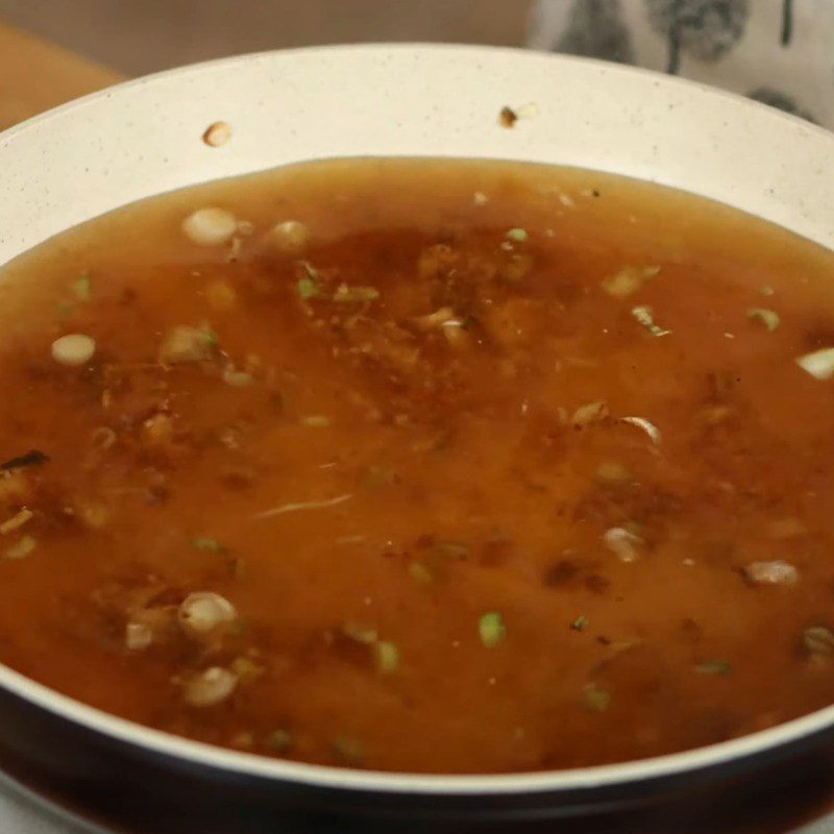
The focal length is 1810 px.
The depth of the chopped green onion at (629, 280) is 53.9 centimetres.
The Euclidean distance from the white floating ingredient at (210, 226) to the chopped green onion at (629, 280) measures 12.8 centimetres.
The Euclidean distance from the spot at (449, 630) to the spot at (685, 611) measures 5.9 centimetres.
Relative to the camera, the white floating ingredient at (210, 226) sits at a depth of 55.0 centimetres.
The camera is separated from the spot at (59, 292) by 52.6 centimetres.
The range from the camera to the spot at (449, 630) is 44.1 centimetres.
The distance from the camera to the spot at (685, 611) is 44.8 centimetres.
